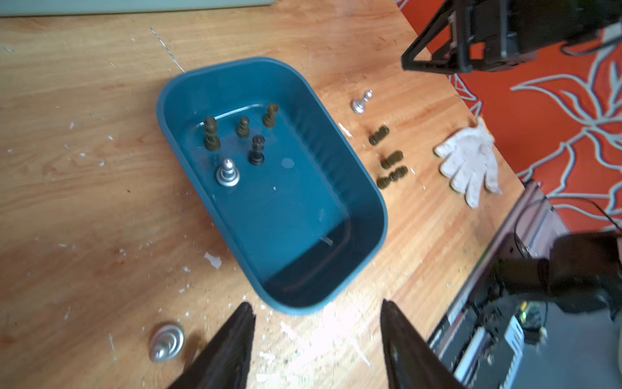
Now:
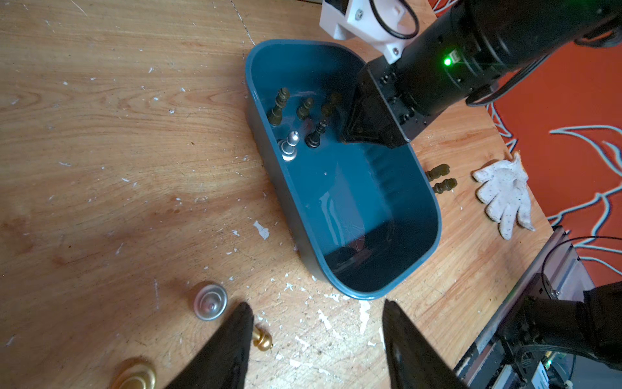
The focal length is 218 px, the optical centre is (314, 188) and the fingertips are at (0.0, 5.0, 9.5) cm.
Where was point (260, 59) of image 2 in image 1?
[175, 96]
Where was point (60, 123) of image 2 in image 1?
out of view
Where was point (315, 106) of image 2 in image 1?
[254, 121]
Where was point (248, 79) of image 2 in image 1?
[161, 123]
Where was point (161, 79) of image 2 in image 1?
[85, 132]
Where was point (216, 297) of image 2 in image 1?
[171, 338]
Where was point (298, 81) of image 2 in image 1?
[232, 100]
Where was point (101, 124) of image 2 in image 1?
[27, 195]
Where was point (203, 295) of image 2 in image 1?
[159, 337]
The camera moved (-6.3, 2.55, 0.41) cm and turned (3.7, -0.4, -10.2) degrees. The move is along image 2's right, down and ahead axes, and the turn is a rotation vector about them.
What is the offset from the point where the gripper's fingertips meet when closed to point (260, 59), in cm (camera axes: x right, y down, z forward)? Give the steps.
In image 1: (175, 96)
Lens distortion: small
Corrected for the turn = (175, 96) rotated by (-3.7, 0.4, 10.2) degrees = (198, 90)
Disparity in x = 198 − 260 = -62 px
Pixels from centre = 198 − 314 = -116 px
Depth = (focal length × move right − pixels from centre × move ahead) ÷ disparity = (218 × (-6.3) − (-116) × 0.41) ÷ (-62) = (-1373.4 − (-47.56)) ÷ (-62) = -1325.84 ÷ (-62) = 21.4 cm
Right of the camera ≈ -5.2 cm
Down from the camera ≈ -11.9 cm
From the fingertips = (right, down, depth) − fingertips = (-5.2, -11.9, 21.4) − (0.0, 5.0, 9.5) = (-5.2, -16.9, 11.9) cm
If I closed now, would that point be between the fingertips? no
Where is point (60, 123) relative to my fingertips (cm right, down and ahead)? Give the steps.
In image 1: out of view, so can't triangulate
Depth ≈ 17.6 cm
Right of the camera ≈ -20.6 cm
Down from the camera ≈ -4.9 cm
From the fingertips = (right, down, depth) − fingertips = (-20.6, -4.9, 17.6) − (0.0, 5.0, 9.5) = (-20.6, -9.9, 8.1) cm
If I closed now, would that point be between the fingertips? no
